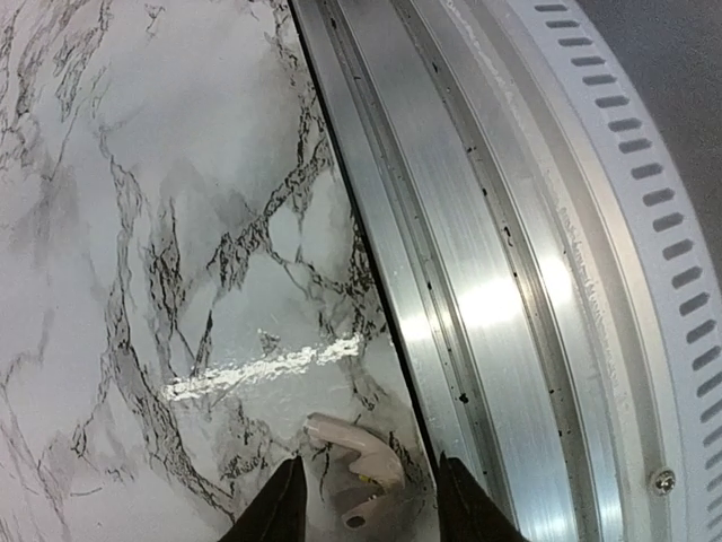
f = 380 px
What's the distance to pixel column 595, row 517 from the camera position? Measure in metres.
0.097 m
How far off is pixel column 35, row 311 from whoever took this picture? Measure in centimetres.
11.9 cm
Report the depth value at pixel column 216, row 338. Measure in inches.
4.4 in
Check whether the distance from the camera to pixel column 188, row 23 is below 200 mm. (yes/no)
yes
